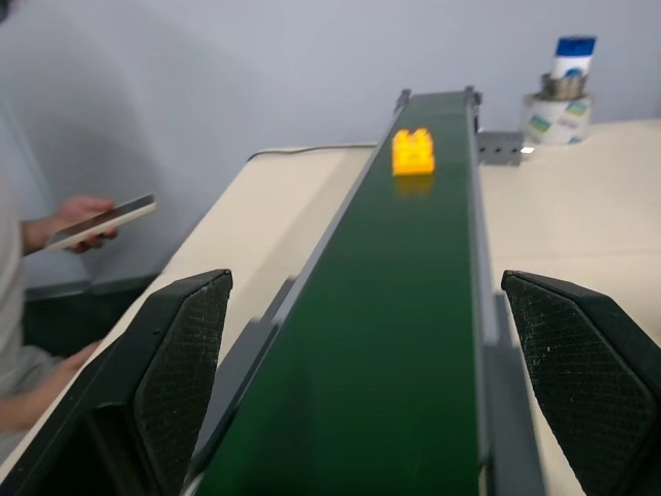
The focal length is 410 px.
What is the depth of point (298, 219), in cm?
46.3
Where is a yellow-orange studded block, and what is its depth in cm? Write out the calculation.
Position in the image: (414, 159)
Edges: (392, 151), (433, 151)
Size in pixels = 433 - 392 = 41 px
Physical size ≈ 3.3 cm
Distance = focal length · physical size / size in pixels = 410 · 3.3 / 41 = 33.0 cm
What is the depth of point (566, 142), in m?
0.57
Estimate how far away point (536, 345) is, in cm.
8.9
